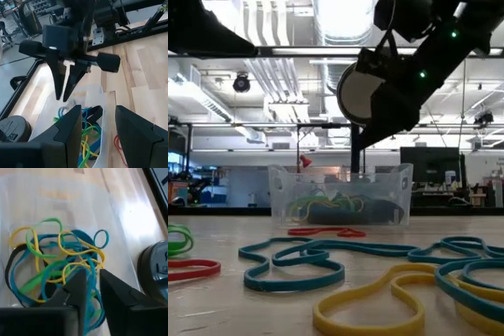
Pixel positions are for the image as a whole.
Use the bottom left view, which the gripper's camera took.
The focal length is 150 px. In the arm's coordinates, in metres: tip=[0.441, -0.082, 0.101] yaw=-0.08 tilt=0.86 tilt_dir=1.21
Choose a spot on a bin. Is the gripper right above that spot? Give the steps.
Bin: pixel (8, 196)
Spot straight below the gripper: (63, 300)
Error right in the image ≈ -0.099 m
Error up in the image ≈ 0.149 m
Image right, in the arm's axes = (cos(yaw), sin(yaw)) = (cos(-0.08), sin(-0.08)) = (0.997, -0.080)
Image up, in the arm's axes = (-sin(yaw), cos(yaw)) = (0.080, 0.997)
Move = error right × image right + error up × image up = -0.099 × (0.997, -0.080) + 0.149 × (0.080, 0.997) = (-0.087, 0.156) m
Goal = tip + move = (0.441, -0.082) + (-0.087, 0.156) = (0.354, 0.074) m
Distance to move = √((-0.087)² + 0.156²) = 0.179 m
Lined up (within 0.02 m)? 0.179 ≥ 0.02, so no
